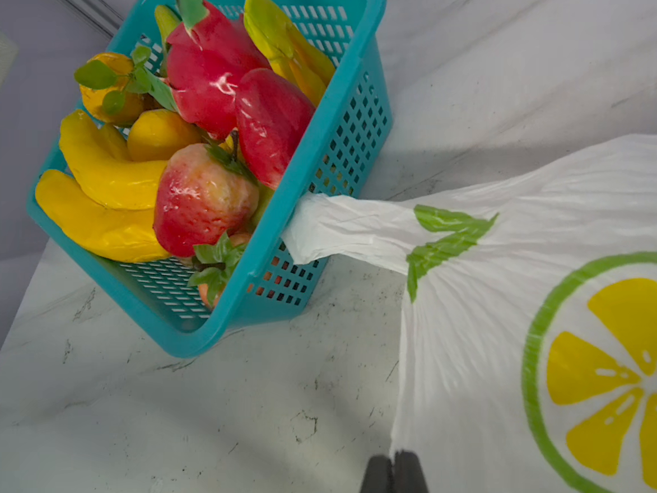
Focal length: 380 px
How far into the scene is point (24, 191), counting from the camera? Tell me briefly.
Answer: Maybe 66.9 centimeters.
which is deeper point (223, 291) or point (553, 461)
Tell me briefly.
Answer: Point (223, 291) is deeper.
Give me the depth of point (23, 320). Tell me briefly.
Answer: I'd say 61.2 centimeters.
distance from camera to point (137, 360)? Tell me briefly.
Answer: Its depth is about 43.5 centimeters.
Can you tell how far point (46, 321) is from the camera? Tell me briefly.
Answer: About 57.2 centimeters.
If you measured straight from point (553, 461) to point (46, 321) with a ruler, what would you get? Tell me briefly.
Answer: The distance is about 62.8 centimeters.
